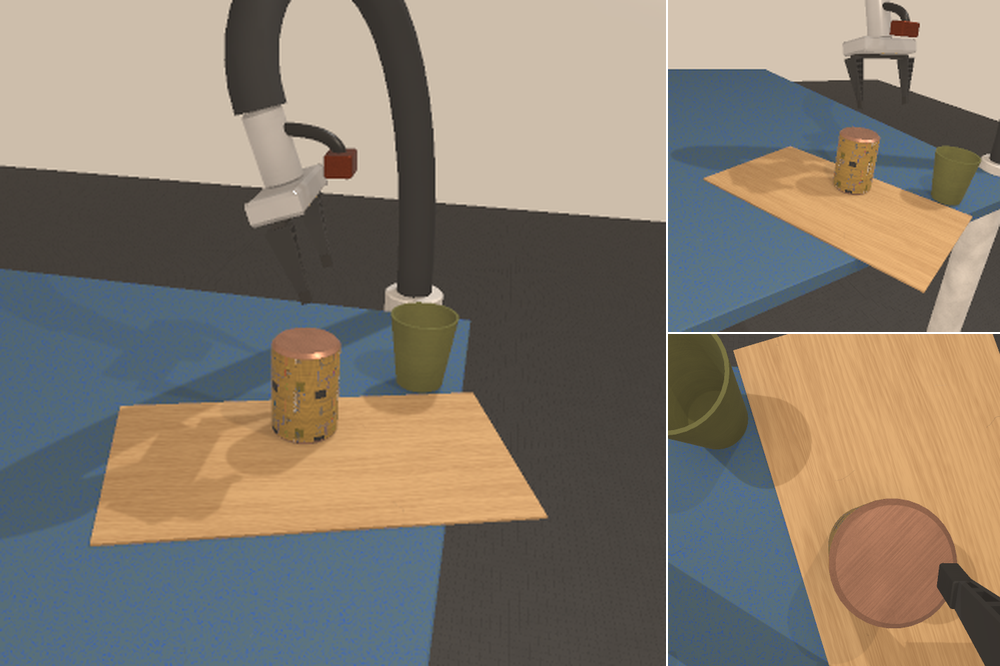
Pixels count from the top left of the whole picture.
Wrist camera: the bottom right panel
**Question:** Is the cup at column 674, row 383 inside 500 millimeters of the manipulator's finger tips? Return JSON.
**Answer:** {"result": true}

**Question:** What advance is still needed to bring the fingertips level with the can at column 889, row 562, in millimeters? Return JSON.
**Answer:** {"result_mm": 44}

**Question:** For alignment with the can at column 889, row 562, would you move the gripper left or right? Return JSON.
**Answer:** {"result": "right"}

